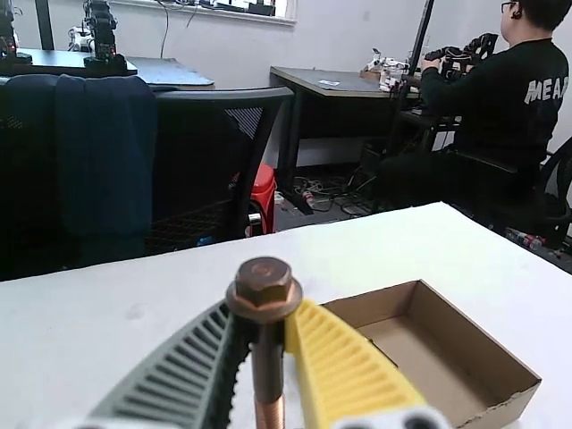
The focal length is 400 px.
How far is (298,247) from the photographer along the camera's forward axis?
2.339ft

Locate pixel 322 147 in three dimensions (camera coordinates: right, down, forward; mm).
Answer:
(248, -493, 2893)

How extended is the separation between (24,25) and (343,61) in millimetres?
1970

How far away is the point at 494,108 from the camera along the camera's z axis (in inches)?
58.92

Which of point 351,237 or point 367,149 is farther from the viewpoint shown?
point 367,149

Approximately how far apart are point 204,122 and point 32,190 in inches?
12.49

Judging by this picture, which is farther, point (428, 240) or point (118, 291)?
point (428, 240)

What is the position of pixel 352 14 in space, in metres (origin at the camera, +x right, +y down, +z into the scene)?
(0.451, -1.402, 2.814)

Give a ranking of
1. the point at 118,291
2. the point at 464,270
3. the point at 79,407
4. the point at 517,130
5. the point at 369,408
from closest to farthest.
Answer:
the point at 369,408
the point at 79,407
the point at 118,291
the point at 464,270
the point at 517,130

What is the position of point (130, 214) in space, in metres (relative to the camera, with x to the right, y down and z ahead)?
(-0.271, -0.003, 0.696)

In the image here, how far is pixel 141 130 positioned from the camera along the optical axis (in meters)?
0.658

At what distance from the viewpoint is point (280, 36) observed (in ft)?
8.788

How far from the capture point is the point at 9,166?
2.214 ft

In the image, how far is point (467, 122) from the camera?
1.613 meters

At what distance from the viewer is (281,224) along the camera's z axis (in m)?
2.290

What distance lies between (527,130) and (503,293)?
110.0cm

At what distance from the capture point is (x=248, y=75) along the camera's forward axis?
2.713 meters

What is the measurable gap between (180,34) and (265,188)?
1.353 meters

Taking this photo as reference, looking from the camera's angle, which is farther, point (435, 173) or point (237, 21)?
point (237, 21)

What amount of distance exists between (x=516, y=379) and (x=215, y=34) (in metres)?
2.556

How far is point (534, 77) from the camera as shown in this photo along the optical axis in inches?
55.32

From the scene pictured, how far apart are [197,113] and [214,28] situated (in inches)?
80.36

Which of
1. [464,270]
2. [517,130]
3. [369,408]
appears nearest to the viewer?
[369,408]
